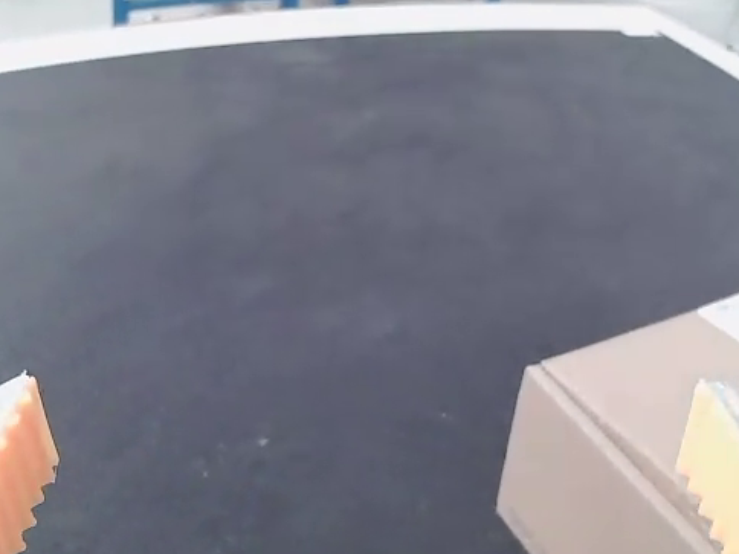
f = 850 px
**In this image, is the spot at 620,302 over 100 cm away from the camera? Write 1 for yes and 0 for no.**
0

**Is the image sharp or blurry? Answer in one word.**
Blurry

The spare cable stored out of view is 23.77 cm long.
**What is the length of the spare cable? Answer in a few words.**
23.77 cm

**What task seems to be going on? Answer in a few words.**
Possibly picking up a box

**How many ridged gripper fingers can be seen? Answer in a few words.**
Two gripper fingers

**Guess how far the box at 634,438 is from the lens. A rough figure will do.**
It's 29 cm away.

